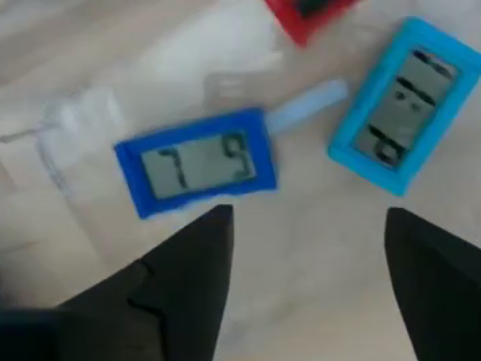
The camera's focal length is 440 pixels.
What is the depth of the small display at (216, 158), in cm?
18.6
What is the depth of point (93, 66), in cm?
19.1
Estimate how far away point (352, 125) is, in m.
0.17
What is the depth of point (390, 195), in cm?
19.4
